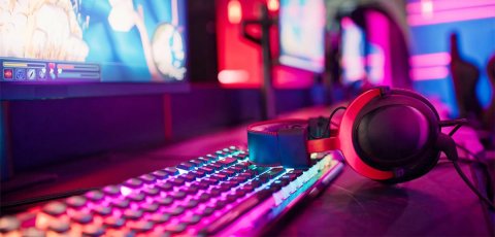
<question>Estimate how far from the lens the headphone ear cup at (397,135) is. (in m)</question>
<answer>I'd say 0.685 meters.</answer>
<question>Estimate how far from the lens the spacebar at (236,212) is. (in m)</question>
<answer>I'd say 0.585 meters.</answer>
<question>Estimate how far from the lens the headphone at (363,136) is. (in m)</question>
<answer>I'd say 0.697 meters.</answer>
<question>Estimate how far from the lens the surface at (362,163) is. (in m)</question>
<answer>I'd say 0.701 meters.</answer>
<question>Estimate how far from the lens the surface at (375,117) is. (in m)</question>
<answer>I'd say 0.693 meters.</answer>
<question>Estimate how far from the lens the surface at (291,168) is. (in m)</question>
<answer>I'd say 0.730 meters.</answer>
